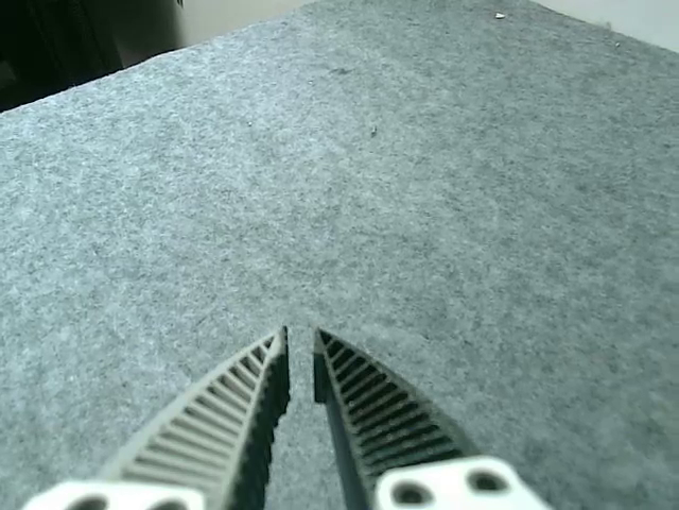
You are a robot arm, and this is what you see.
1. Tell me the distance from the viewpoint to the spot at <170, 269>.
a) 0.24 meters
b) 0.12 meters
a
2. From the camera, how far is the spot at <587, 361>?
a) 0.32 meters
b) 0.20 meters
b
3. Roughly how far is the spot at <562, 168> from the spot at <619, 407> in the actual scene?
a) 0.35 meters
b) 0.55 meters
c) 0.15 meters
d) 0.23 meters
c
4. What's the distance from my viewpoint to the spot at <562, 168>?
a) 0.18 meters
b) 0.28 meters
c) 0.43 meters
b
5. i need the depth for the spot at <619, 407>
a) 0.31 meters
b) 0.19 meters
b
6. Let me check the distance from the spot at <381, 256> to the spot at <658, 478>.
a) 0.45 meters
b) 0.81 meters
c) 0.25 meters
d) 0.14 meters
d
